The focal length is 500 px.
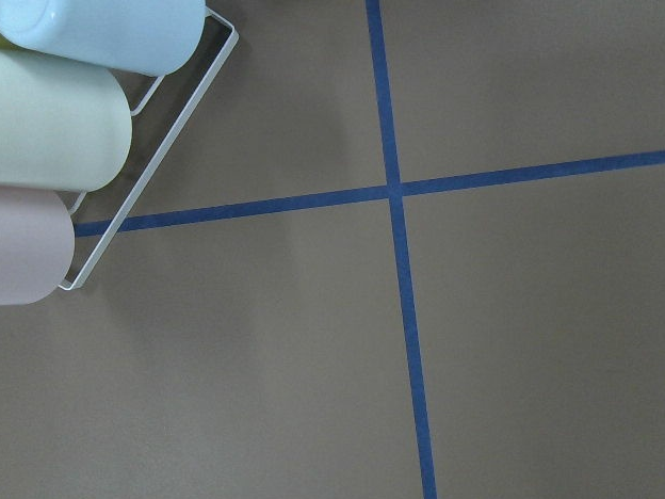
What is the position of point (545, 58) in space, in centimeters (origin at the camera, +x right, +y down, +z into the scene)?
(15.2, -13.7, 35.4)

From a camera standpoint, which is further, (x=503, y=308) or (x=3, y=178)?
(x=503, y=308)

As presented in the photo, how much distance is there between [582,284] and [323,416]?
0.707ft

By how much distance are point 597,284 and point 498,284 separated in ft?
0.236

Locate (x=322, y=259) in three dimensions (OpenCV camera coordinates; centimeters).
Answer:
(-0.8, 0.8, 36.8)

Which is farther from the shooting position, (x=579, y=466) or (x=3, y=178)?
(x=579, y=466)

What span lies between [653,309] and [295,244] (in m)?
0.267

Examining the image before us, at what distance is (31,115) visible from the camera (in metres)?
0.231

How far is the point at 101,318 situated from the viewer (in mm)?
377

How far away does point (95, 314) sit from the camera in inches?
14.84

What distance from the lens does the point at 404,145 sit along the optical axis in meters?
0.361

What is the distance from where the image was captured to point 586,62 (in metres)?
0.353

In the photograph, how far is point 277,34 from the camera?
35.9 centimetres

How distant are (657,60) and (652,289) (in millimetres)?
165

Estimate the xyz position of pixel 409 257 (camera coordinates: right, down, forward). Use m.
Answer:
(0.057, 0.006, 0.366)

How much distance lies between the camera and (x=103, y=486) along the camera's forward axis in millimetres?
385

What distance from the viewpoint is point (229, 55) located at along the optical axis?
14.24 inches

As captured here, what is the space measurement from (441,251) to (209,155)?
0.185 metres

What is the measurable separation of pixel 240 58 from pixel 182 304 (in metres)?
0.187

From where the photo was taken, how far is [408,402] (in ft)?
1.221

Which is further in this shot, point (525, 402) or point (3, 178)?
point (525, 402)
